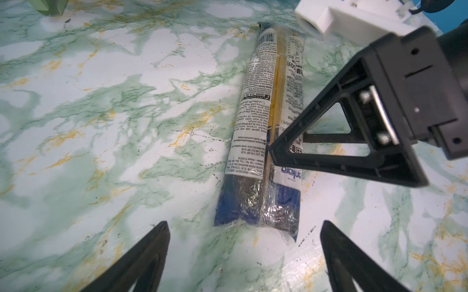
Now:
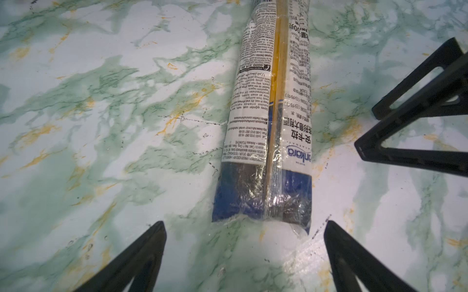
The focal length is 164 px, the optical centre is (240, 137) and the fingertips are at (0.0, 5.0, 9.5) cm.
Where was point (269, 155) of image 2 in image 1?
[266, 171]
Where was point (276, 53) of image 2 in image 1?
[275, 85]
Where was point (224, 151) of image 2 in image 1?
[227, 165]
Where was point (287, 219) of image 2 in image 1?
[278, 226]
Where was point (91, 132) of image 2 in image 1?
[111, 140]
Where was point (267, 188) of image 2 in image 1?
[263, 199]
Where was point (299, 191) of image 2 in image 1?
[290, 203]
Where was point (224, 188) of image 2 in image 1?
[226, 196]
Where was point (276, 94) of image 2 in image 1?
[273, 119]
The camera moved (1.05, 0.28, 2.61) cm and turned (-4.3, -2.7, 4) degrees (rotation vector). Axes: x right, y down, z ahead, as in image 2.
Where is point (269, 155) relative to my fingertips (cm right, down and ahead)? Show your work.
In image 1: (266, 171)
Lens distortion: small
Corrected for the turn = (266, 171) rotated by (4.3, 2.7, -4) degrees = (275, 156)
Shift in x = 275 − 269 = 6 px, too small to triangulate
Depth ≈ 13.2 cm
Right of the camera ≈ 2.3 cm
Down from the camera ≈ 1.3 cm
Offset = (right, down, depth) − fingertips = (2.3, 1.3, 13.2) − (0.0, 5.0, 9.5) = (2.3, -3.7, 3.7) cm
Would closing now pinch that exact spot? no
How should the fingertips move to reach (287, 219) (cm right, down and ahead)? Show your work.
In image 1: (278, 226)
Lens distortion: small, but non-square pixels can throw off triangulation
Depth ≈ 12.4 cm
Right of the camera ≈ 3.5 cm
Down from the camera ≈ 5.8 cm
Offset = (right, down, depth) − fingertips = (3.5, 5.8, 12.4) − (0.0, 5.0, 9.5) = (3.5, 0.8, 2.9) cm
Would closing now pinch that exact spot? no
